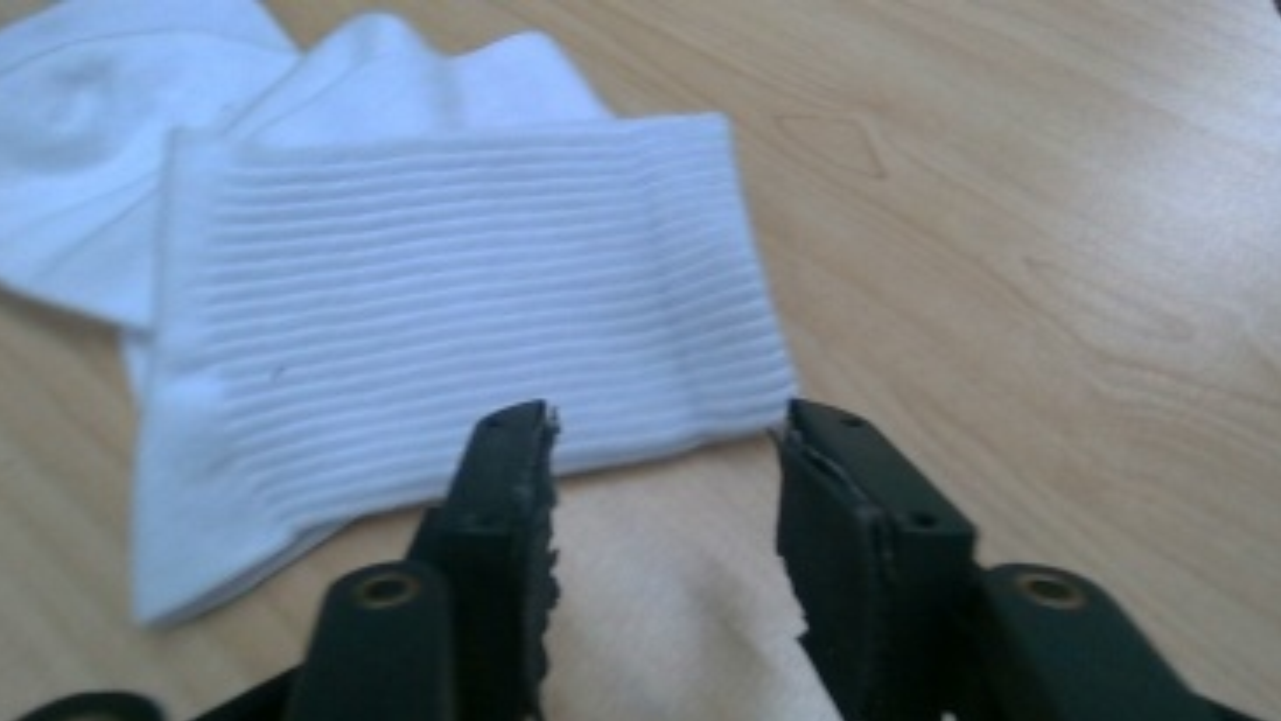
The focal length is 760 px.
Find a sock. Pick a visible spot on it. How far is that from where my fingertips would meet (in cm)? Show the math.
Where the fingertips would meet: pixel (660, 463), depth ≈ 11.2 cm
Sock: pixel (425, 281), depth ≈ 15.7 cm
Ahead = object depth - fingertip depth = 15.7 - 11.2 = 4.5 cm
Right of the fingertips ≈ -4.5 cm
Down from the fingertips ≈ -3.5 cm
Distance = sqrt(ahead^2 + right^2 + down^2) = sqrt(4.5^2 + (-4.5)^2 + (-3.5)^2) = 7.3 cm
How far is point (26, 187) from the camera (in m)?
0.18
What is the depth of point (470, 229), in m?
0.16
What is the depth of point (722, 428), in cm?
15.1
